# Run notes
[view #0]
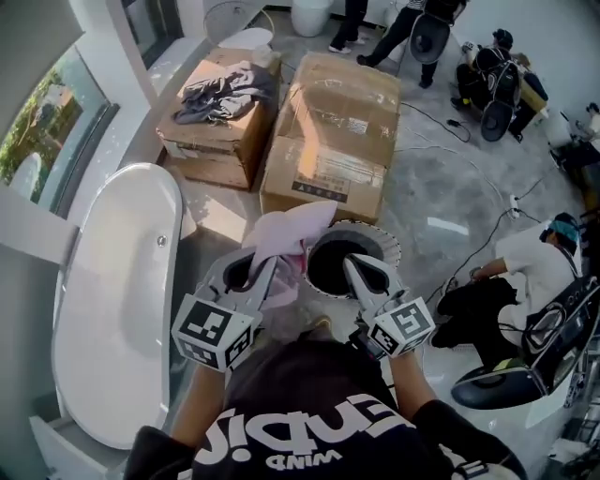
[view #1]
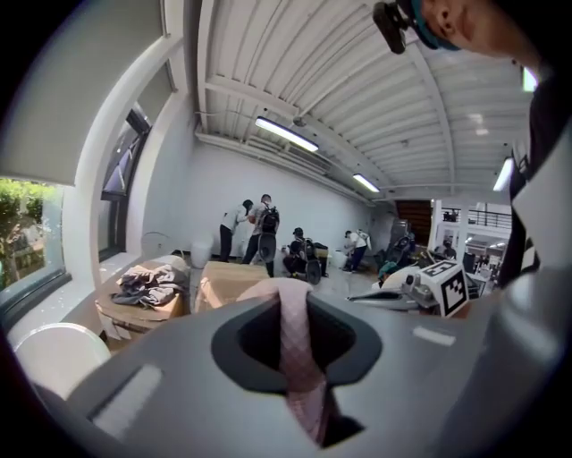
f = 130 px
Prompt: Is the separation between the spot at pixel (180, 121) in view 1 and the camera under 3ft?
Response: No.

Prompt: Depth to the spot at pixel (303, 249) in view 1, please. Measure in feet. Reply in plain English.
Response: The camera is 7.7ft from the spot at pixel (303, 249) in view 1.

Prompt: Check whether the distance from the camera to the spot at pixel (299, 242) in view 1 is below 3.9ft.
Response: No.

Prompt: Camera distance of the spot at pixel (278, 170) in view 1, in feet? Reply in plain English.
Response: I'd say 10.6ft.

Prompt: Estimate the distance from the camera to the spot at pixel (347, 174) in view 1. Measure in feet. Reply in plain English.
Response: The depth is 11.1ft.

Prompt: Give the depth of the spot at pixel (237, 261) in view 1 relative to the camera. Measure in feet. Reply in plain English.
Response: The spot at pixel (237, 261) in view 1 sits about 9.0ft away.

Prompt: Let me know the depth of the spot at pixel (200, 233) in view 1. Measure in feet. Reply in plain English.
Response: That's 8.3ft.

